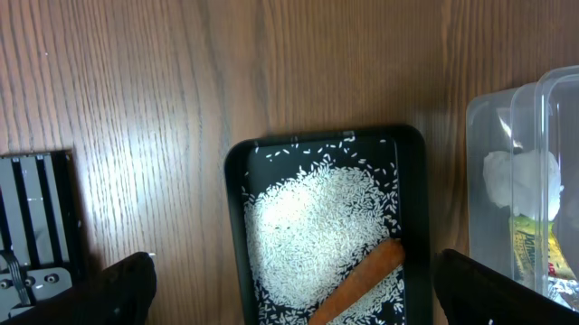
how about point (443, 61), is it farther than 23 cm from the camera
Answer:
Yep
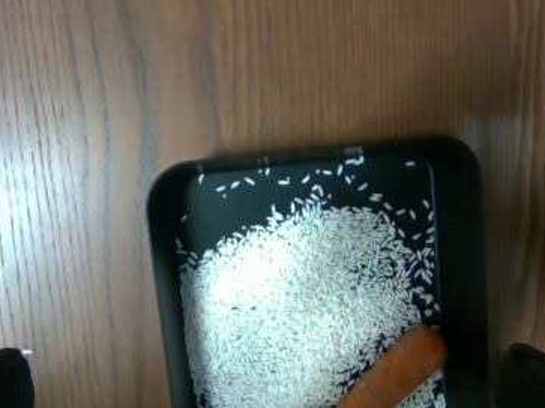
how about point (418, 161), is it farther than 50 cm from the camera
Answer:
Nope
